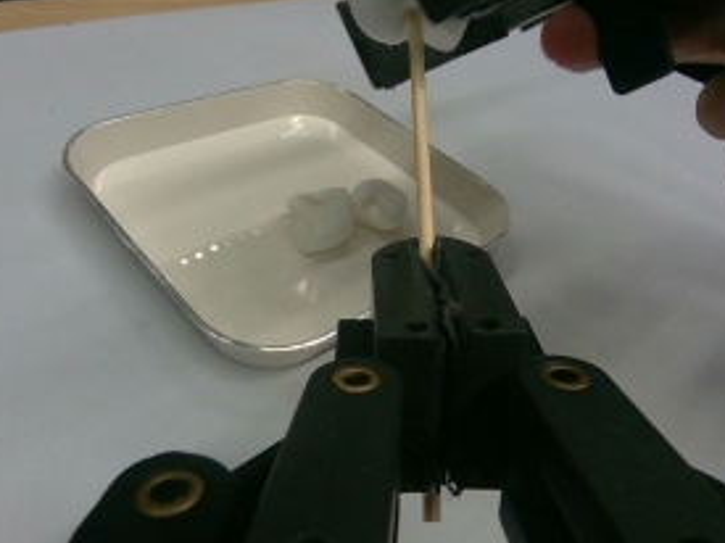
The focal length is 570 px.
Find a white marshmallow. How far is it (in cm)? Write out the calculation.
Pixel: (322, 214)
Edges: (294, 226), (353, 213)
Size in the image = √((353 - 294)² + (226 - 213)²) = 60 px
Real size ≈ 2.5 cm
Depth = focal length · real size / size in the image = 570 · 2.5 / 60 = 23.8 cm
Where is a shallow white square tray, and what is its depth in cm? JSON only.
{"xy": [191, 170], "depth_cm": 26.5}
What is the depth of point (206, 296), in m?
0.212
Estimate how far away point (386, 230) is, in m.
0.255
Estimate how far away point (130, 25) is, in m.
0.367
